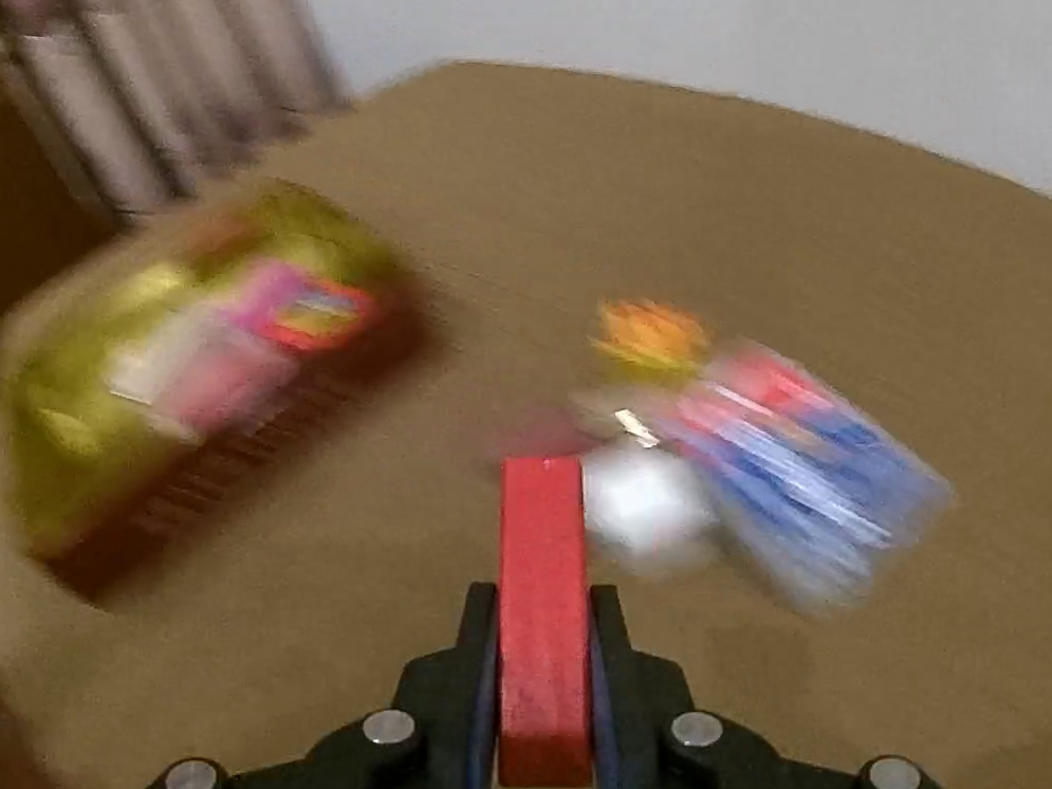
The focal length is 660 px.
width of the red block near column 541, row 548?
around 0.6 in
